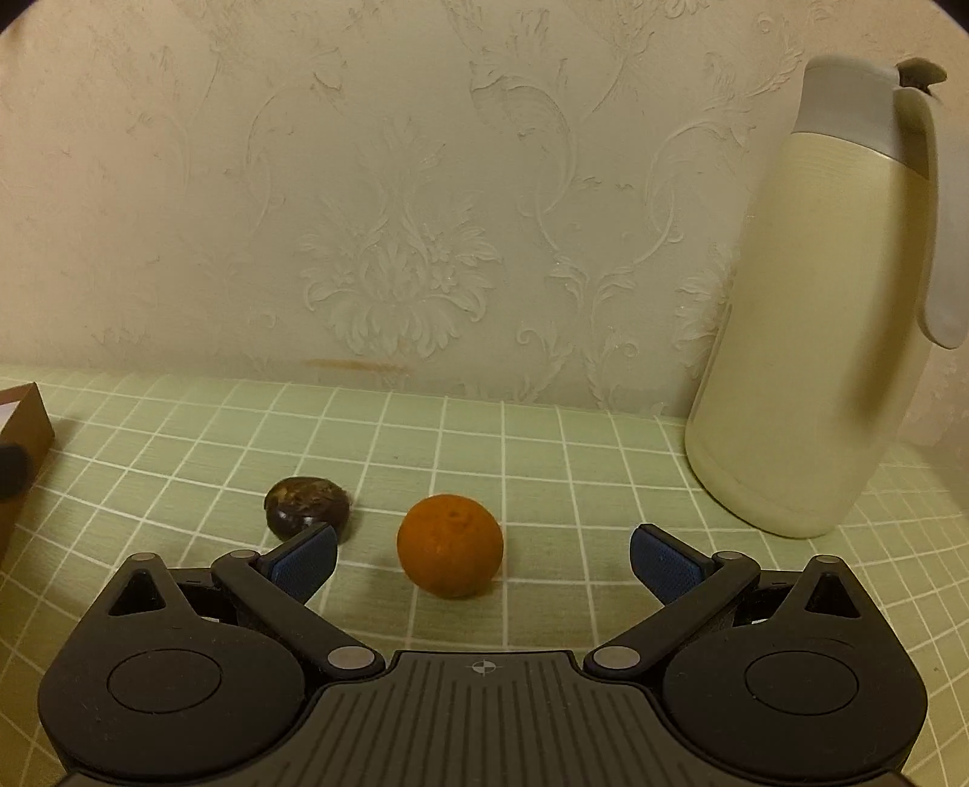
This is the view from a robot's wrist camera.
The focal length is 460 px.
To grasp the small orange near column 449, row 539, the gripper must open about 1.7 inches.
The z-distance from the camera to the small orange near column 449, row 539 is 6.7 inches.
